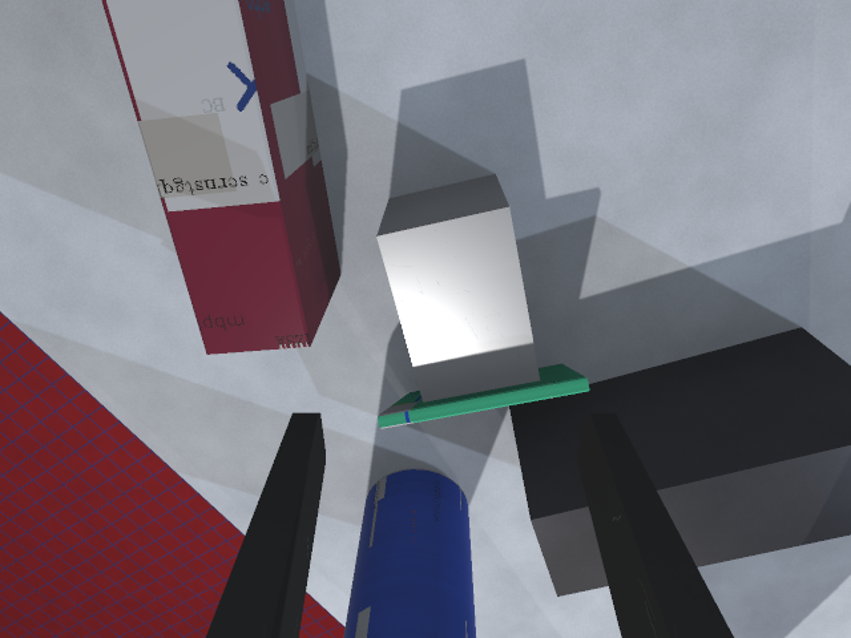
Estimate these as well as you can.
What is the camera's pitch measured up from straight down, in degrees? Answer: Around 25°.
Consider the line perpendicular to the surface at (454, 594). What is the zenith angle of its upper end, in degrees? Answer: Around 90°.
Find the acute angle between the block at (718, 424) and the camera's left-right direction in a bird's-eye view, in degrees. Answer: Around 19°.
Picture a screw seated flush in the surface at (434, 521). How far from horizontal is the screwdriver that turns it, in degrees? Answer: Around 0°.
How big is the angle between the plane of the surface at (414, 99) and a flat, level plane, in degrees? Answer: Around 0°.
